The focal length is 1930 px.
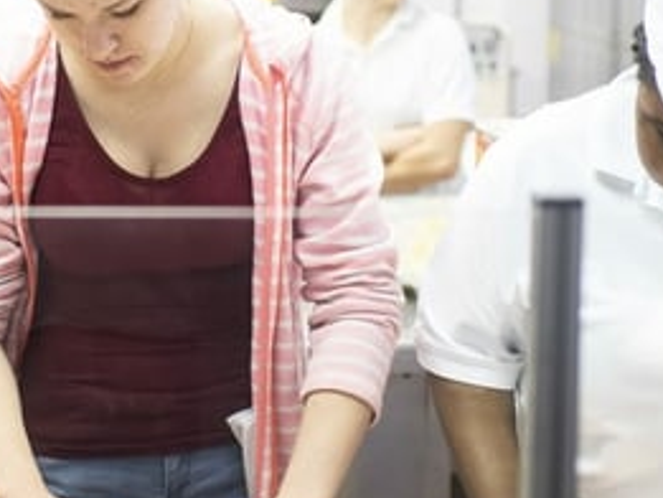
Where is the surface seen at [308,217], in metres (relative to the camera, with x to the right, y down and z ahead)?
(-0.02, -0.02, 1.38)

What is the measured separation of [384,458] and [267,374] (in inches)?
4.4

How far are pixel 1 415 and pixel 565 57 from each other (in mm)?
3023

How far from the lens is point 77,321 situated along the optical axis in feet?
4.42

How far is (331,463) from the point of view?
1.35 m

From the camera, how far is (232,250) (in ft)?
4.13

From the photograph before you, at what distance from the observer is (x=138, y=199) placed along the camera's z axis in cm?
142

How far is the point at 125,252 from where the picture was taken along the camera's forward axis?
1.23 m

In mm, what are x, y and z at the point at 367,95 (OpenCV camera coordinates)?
(59, -257, 3239)

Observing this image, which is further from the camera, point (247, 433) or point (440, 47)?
point (440, 47)

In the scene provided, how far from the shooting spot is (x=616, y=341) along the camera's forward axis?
1.23 meters

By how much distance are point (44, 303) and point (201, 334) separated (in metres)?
0.12

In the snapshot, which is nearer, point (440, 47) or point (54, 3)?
point (54, 3)

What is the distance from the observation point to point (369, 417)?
138 centimetres

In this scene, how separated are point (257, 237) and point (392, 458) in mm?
198

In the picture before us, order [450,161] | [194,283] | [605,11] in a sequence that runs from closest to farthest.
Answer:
[194,283] < [450,161] < [605,11]

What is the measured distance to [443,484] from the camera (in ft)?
4.43

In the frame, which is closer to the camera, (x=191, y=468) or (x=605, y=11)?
(x=191, y=468)

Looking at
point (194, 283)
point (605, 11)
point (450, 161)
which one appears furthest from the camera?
point (605, 11)

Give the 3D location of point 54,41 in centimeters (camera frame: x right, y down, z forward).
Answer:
(-21, -16, 145)

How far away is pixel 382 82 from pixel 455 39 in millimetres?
156

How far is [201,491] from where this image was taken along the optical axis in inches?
53.7

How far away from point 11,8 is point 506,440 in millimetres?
1924
